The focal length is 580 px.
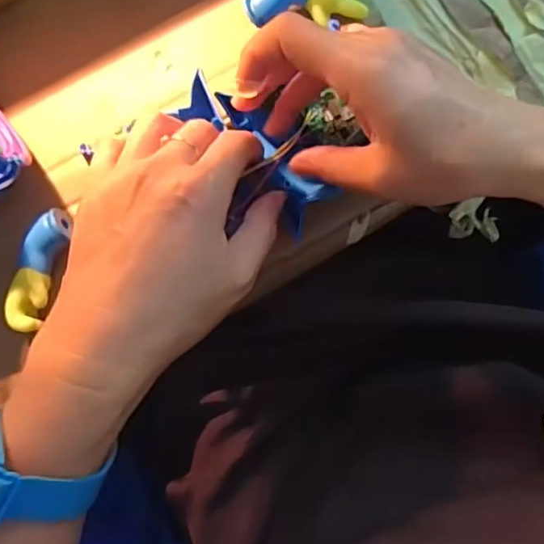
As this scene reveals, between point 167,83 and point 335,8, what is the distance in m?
0.11

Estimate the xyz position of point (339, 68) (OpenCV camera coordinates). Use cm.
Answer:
(2.9, -8.6, 23.8)

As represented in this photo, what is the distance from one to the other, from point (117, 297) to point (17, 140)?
171mm

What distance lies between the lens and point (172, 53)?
0.36 meters

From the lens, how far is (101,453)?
9.98 inches

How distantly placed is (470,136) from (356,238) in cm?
12.1

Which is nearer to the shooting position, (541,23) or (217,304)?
(217,304)

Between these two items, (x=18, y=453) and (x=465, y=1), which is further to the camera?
(x=465, y=1)

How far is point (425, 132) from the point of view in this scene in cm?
23.4

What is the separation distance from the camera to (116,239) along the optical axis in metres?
0.25

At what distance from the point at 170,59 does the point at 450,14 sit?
176mm

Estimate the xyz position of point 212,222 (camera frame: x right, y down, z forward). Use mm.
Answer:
(-25, -22, 256)

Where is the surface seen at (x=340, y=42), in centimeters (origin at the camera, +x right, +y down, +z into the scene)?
(2.9, -9.7, 23.8)

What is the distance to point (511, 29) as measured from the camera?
331mm

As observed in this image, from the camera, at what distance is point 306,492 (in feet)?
1.17

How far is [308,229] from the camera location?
335 mm

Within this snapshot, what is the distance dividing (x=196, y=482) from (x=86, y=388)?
0.582 feet

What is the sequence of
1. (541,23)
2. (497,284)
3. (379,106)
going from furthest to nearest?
(497,284) → (541,23) → (379,106)

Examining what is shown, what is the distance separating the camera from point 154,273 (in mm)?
244

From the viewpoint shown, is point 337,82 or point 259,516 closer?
point 337,82

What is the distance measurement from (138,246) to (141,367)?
0.163ft

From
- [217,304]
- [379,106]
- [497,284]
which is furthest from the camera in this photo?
[497,284]

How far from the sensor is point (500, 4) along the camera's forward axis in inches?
13.12
